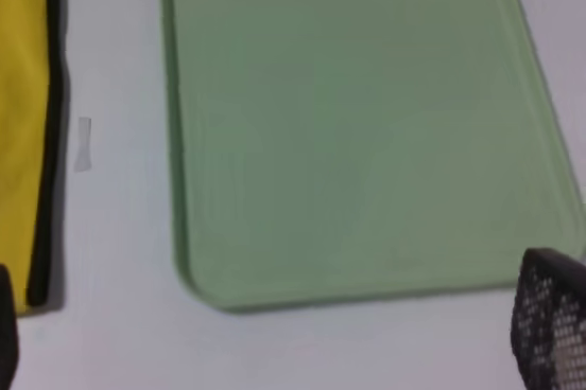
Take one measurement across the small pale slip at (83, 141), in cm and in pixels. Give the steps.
Real size ≈ 3.9 cm
Opposite edges: (83, 117), (83, 171)
Apparent size = 171 - 117 = 54 px
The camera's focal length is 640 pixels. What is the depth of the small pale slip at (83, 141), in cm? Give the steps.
Distance = focal length · real size / apparent size = 640 · 3.9 / 54 = 46.2 cm
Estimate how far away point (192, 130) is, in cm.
44.4
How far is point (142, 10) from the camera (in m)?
0.482
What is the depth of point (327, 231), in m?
0.419
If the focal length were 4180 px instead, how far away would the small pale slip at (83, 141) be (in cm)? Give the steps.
Distance = focal length · real size / apparent size = 4180 · 3.9 / 54 = 301.9 cm
